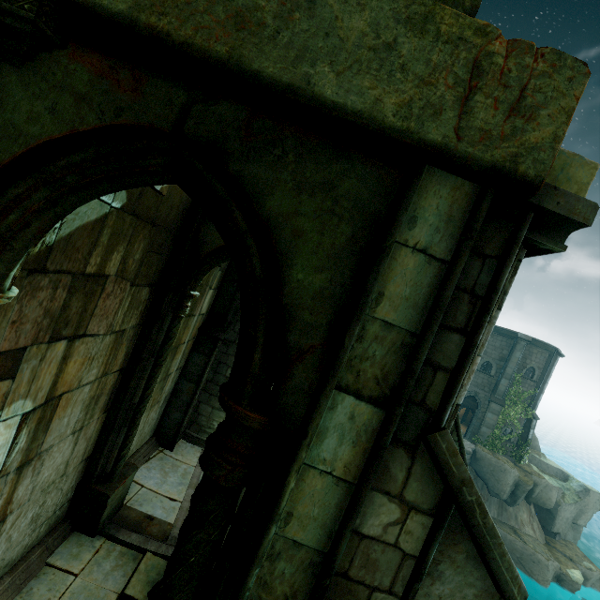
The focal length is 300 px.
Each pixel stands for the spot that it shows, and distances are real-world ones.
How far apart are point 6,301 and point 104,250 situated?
1962 mm

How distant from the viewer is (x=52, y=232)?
3.11m

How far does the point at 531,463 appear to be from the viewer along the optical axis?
1041 inches

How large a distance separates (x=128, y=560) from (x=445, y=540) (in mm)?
6726

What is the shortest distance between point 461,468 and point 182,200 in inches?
218

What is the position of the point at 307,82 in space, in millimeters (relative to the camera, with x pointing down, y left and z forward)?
(-1217, -39, 1675)

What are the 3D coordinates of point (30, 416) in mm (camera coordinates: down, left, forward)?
(1505, 3474, 3867)

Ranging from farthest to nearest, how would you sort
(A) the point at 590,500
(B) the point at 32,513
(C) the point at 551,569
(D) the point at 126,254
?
1. (A) the point at 590,500
2. (C) the point at 551,569
3. (B) the point at 32,513
4. (D) the point at 126,254

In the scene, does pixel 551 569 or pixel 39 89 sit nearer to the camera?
pixel 39 89

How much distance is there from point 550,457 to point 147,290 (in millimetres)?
97183

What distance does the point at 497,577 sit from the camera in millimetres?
1829

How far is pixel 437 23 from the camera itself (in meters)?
1.66

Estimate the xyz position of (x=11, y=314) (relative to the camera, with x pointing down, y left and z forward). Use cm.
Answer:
(15, 292, 304)

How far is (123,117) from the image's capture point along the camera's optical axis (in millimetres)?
1849

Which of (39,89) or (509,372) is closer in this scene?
(39,89)

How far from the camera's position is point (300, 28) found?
1.67m

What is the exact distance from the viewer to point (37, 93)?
6.06ft

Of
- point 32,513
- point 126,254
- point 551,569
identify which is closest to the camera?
point 126,254

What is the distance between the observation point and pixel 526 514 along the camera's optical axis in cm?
2247

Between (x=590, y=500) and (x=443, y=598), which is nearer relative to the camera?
(x=443, y=598)

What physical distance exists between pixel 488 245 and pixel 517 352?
28227mm

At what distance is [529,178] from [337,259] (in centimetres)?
114

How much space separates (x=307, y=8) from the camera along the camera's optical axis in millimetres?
1667
